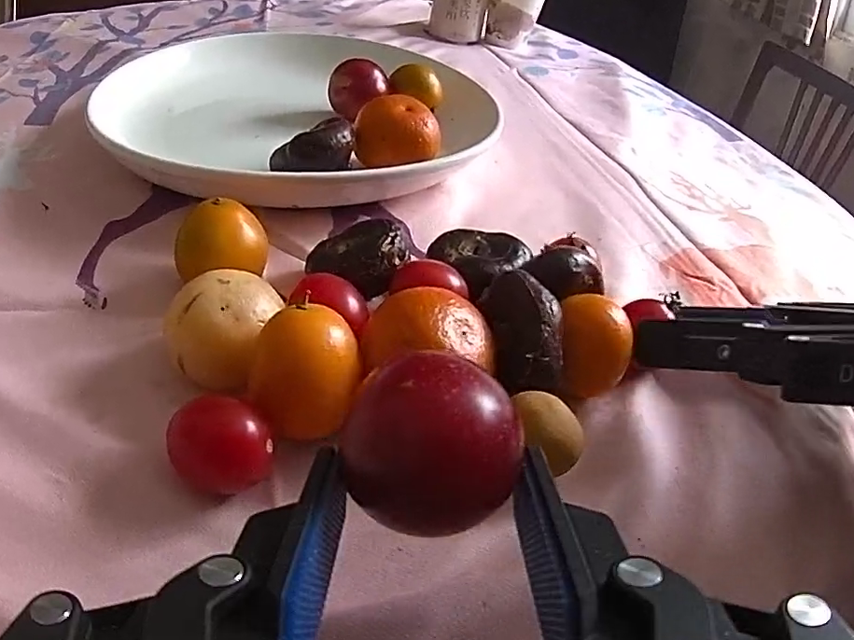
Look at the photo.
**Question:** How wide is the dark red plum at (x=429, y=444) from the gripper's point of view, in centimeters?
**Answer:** 3.5 cm

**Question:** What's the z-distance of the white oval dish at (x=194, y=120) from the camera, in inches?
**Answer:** 13.1 in

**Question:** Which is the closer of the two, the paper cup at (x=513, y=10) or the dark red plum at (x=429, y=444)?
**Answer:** the dark red plum

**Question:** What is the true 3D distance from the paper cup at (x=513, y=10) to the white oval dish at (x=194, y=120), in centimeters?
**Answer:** 44.2 cm

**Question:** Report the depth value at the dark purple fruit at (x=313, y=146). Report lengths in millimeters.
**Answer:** 260 mm

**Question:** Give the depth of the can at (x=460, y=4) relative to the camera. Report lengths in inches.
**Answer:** 23.4 in

